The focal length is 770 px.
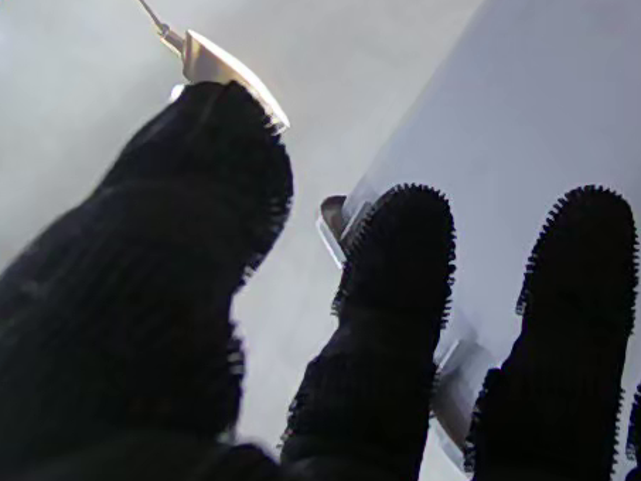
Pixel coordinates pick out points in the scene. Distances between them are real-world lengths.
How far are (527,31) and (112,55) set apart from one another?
0.796 meters

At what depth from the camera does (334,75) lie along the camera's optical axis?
81.8 cm

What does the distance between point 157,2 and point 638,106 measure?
0.794 metres

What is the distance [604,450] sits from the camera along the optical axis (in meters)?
0.118

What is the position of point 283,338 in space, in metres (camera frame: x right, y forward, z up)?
(-0.030, 0.793, -0.094)

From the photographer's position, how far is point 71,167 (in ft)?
3.448

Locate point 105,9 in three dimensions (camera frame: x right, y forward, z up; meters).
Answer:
(-0.251, 0.966, 0.279)

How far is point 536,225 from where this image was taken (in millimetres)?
238

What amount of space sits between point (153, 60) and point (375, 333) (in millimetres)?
880

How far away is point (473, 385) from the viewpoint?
236 mm

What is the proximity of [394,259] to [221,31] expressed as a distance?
798 mm

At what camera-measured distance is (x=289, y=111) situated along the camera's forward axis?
84.8 centimetres

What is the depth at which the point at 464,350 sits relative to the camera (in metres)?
0.245

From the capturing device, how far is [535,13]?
0.880 ft

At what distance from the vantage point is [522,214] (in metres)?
0.245

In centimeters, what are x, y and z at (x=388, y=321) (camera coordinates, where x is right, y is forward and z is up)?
(1.2, 13.7, -1.4)

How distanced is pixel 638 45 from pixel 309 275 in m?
0.575
